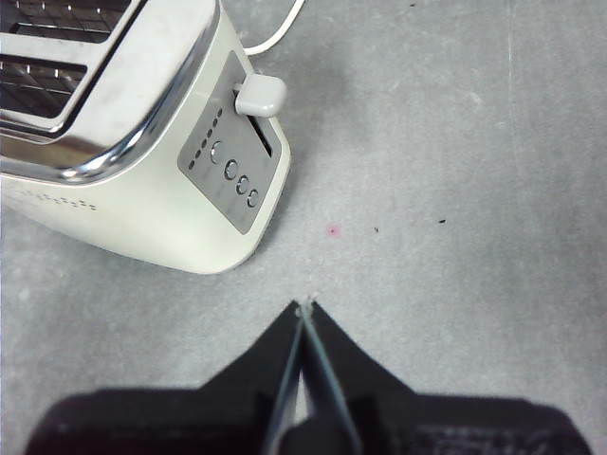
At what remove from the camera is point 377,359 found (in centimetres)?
31.6

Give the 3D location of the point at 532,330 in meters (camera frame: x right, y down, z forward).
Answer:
(0.155, 0.073, 0.300)

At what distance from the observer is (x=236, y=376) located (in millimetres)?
84

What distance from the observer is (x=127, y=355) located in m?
0.36

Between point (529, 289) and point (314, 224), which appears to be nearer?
point (529, 289)

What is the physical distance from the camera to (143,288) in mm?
383

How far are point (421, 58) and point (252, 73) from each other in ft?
0.66

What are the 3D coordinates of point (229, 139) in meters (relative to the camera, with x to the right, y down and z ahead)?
(-0.052, -0.055, 0.272)

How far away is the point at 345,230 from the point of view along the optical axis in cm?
36.1

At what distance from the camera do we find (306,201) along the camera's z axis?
0.38 meters

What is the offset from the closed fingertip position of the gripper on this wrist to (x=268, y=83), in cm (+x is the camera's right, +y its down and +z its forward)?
(-2.6, -11.4, 13.0)

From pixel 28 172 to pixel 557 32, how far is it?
1.420ft

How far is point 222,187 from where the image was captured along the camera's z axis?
279mm

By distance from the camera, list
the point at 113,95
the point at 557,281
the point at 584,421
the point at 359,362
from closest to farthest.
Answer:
the point at 359,362
the point at 113,95
the point at 584,421
the point at 557,281

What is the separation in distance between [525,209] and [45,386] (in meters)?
0.42

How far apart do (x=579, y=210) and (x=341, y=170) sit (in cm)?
18.9

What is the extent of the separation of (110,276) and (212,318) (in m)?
0.11

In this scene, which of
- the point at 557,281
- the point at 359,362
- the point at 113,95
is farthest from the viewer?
the point at 557,281

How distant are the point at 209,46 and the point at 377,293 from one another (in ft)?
0.69

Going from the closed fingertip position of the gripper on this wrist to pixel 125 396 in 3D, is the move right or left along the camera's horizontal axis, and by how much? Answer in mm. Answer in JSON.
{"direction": "left", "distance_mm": 24}

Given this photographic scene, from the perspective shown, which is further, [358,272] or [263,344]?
[358,272]

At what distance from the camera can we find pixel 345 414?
0.07 m

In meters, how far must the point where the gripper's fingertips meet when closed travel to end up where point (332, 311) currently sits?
0.21

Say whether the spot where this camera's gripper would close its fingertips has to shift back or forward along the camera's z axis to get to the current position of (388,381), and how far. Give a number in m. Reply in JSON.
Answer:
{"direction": "back", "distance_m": 0.049}

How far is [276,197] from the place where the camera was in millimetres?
357

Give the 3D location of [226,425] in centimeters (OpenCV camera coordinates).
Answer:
(-1.0, 2.5, 5.3)
